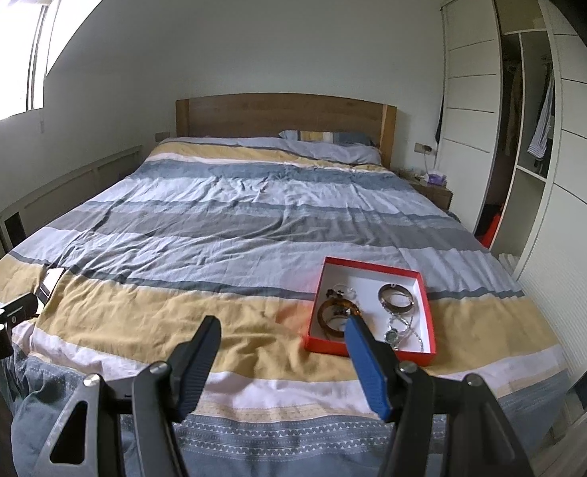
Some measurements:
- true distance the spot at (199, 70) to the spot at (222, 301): 2115 millimeters.
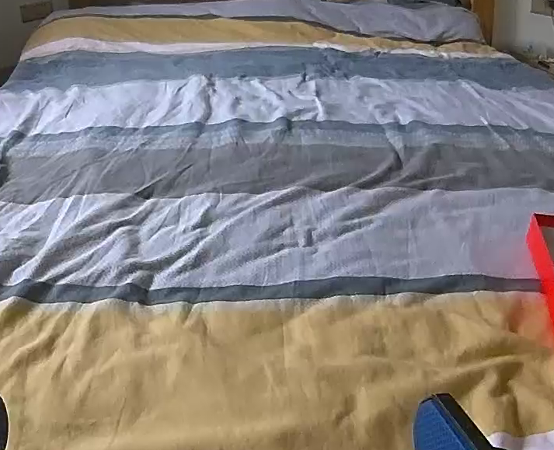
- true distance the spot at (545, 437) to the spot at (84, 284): 440 millimeters.
